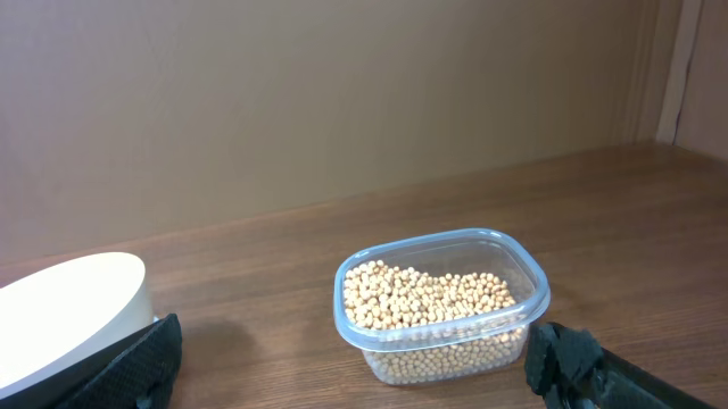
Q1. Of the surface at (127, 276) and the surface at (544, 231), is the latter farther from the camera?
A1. Yes

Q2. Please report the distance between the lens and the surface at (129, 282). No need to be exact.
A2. 35 centimeters

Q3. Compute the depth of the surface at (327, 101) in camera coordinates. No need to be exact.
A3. 57 centimeters

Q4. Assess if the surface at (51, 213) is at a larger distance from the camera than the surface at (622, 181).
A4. Yes

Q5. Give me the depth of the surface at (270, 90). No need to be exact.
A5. 55 centimeters

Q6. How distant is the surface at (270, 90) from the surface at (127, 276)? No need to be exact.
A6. 32 centimeters

